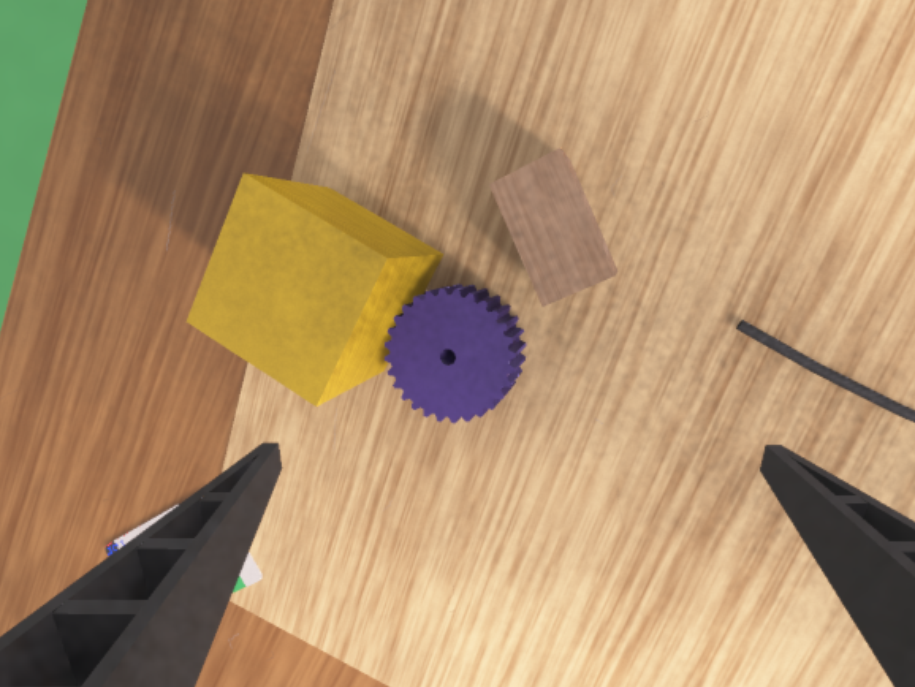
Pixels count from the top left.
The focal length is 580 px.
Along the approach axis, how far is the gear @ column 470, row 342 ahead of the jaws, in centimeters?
About 11.5 cm along the axis.
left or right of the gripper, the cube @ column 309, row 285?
Left, no doubt.
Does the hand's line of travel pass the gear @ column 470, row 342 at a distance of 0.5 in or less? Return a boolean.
false
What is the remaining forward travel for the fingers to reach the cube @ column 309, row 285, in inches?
That'd be 3.9 in.
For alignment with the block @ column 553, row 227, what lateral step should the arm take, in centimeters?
Probably 1.9 cm right.
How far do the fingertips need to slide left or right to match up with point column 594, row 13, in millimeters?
36 mm right, roughly.
